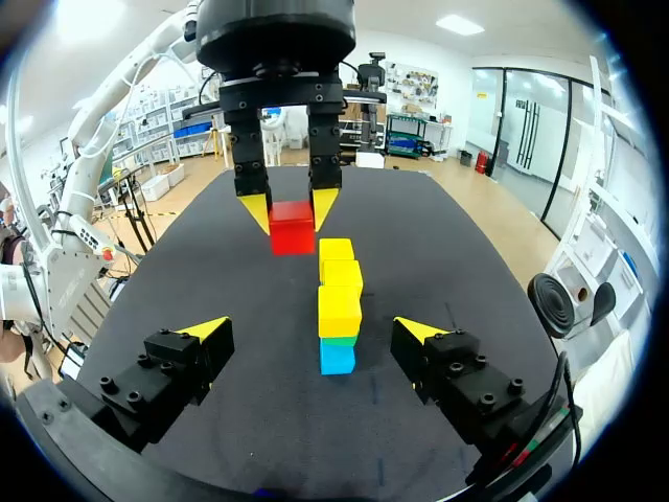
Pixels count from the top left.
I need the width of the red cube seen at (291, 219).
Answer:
1.2 inches
